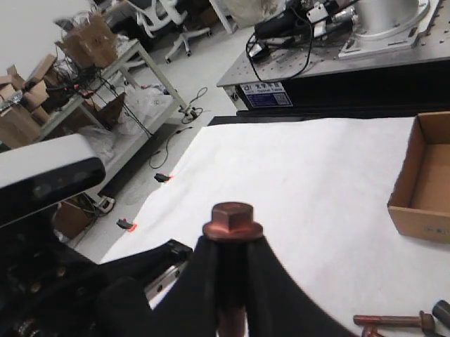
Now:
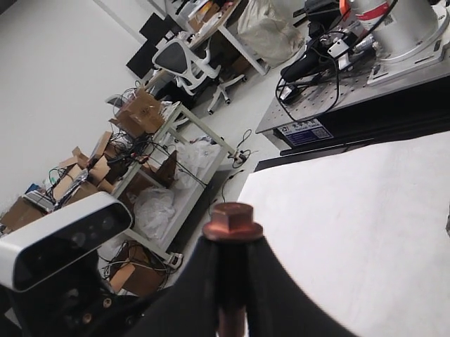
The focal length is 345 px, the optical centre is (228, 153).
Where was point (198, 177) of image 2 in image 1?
[144, 125]
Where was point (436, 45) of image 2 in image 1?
[411, 32]
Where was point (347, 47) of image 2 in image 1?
[327, 14]
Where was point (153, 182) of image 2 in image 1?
[94, 121]
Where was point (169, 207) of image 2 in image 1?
[108, 150]
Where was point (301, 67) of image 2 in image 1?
[277, 26]
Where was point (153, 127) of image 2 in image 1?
[104, 61]
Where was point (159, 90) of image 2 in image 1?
[116, 23]
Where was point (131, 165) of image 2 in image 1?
[73, 97]
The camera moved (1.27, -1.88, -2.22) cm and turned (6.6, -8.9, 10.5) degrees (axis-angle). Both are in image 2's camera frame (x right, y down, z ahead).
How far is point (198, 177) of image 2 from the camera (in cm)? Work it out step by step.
In image 1: (144, 125)
Lens distortion: small
Corrected for the turn = (144, 125) rotated by (-6.6, 8.9, -10.5) degrees = (199, 175)
Shift in y = 175 − 177 = -2 px, too small to triangulate
Depth by eye ≈ 273.8 cm
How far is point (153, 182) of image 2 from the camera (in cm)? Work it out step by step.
In image 1: (94, 121)
Lens distortion: small
Corrected for the turn = (94, 121) rotated by (-6.6, 8.9, -10.5) degrees = (153, 180)
Shift in y = 180 − 182 = -2 px, too small to triangulate
Depth by eye ≈ 305.1 cm
